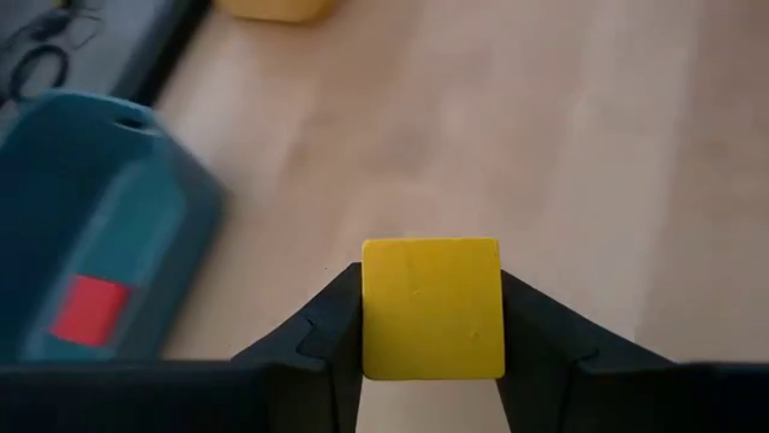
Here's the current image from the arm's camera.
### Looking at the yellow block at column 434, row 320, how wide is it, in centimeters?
2.9 cm

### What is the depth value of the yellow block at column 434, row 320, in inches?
3.1 in

